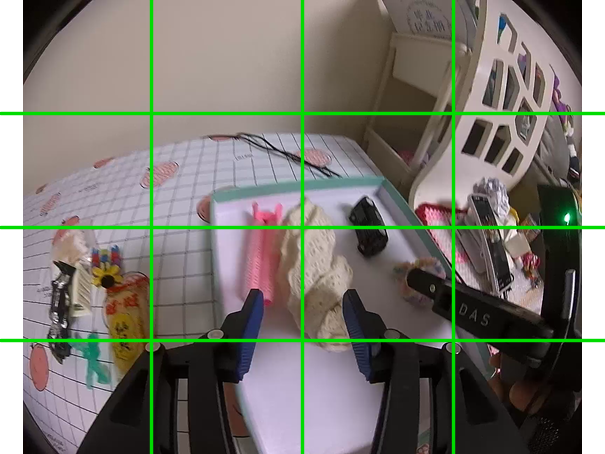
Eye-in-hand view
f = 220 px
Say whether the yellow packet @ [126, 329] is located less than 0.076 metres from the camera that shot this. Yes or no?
no

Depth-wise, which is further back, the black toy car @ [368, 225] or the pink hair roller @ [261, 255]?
black toy car

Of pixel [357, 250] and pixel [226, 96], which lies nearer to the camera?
pixel [357, 250]

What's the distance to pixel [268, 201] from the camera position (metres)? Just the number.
0.248

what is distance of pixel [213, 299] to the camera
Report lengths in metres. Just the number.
0.178

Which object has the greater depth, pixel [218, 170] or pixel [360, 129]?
pixel [360, 129]

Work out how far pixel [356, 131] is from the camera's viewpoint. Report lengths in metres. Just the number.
0.499

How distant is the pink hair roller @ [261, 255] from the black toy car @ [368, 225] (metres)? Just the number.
0.117

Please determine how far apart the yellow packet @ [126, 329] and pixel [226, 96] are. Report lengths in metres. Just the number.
0.450

